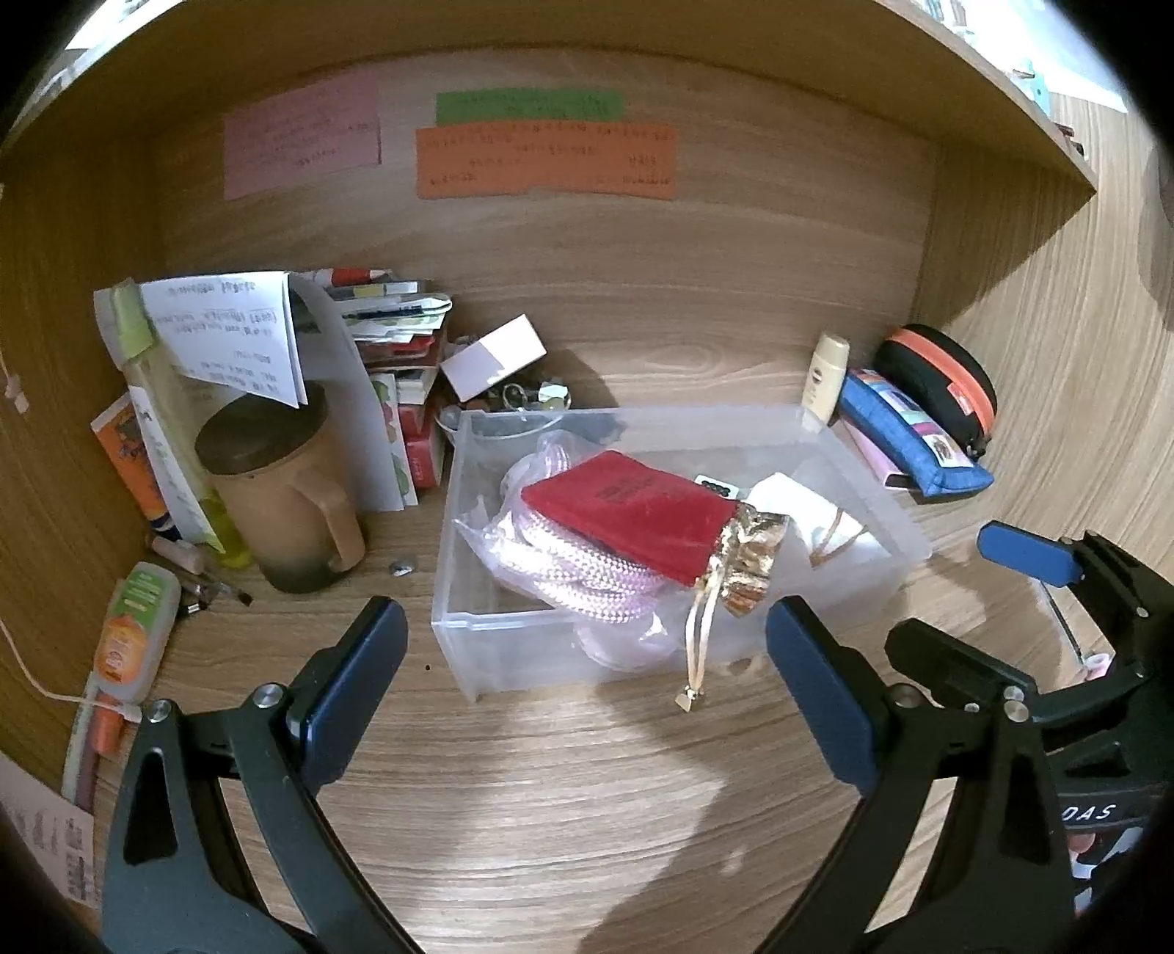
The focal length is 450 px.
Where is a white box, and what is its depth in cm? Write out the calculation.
Position in the image: (496, 354)
Edges: (450, 383), (536, 332)
Size in the image = √((536 - 450)² + (383 - 332)²) = 100 px
Actual size ≈ 7.1 cm
Distance = focal length · actual size / size in the image = 450 · 7.1 / 100 = 31.9 cm
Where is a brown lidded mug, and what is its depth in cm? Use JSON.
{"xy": [282, 492], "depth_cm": 19.7}
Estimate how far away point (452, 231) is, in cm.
30.6
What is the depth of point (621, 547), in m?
0.145
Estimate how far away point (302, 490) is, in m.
0.198
